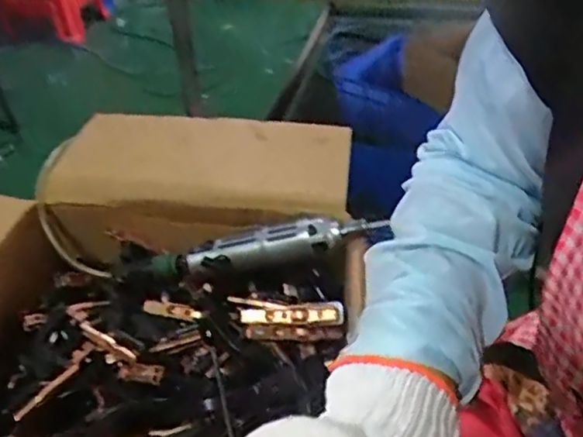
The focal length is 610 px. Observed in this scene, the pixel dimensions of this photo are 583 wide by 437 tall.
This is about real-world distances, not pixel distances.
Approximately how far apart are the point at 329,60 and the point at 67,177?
63.10 inches

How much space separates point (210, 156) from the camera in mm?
718

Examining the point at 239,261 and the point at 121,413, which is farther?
the point at 239,261

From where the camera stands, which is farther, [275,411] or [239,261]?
[239,261]

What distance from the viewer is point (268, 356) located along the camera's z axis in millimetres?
583

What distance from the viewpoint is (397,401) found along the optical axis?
0.794 feet

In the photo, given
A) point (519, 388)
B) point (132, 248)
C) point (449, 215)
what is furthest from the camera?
point (132, 248)

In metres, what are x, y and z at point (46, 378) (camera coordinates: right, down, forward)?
(-0.226, 0.148, 0.560)

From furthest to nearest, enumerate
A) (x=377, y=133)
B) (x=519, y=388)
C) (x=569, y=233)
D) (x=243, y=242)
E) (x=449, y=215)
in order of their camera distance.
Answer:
(x=377, y=133)
(x=243, y=242)
(x=519, y=388)
(x=449, y=215)
(x=569, y=233)

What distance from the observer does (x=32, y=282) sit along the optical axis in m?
0.655

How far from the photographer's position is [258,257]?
1.977 ft

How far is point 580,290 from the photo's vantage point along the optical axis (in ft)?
0.842

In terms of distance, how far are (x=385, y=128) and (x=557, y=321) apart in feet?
4.575

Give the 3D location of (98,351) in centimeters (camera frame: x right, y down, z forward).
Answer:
(-19.1, 13.1, 59.9)

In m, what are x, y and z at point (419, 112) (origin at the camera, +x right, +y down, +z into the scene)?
(0.361, -0.299, 1.719)

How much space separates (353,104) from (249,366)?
1331 mm

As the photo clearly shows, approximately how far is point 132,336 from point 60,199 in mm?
181

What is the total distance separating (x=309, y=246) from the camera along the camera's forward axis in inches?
22.64

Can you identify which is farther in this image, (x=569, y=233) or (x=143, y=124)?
(x=143, y=124)

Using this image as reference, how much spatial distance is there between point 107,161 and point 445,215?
1.537 feet

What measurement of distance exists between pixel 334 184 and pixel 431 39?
4.177 feet

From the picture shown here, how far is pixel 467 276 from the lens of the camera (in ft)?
1.017

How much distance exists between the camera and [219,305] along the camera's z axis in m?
0.636
